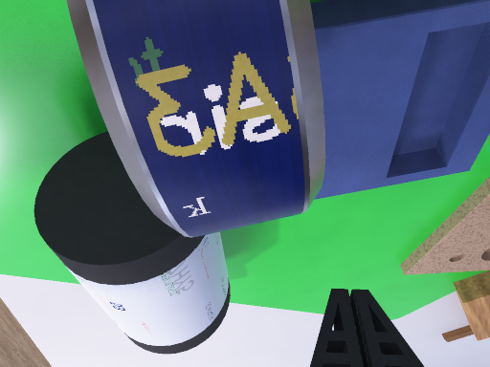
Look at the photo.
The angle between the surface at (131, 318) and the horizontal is 18 degrees.
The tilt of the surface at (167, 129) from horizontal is 22 degrees.
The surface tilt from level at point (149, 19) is 42 degrees.
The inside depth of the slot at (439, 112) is 13 millimeters.
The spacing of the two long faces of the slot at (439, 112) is 30 millimeters.
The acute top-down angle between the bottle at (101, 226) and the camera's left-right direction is 87 degrees.
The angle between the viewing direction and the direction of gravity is 52 degrees.
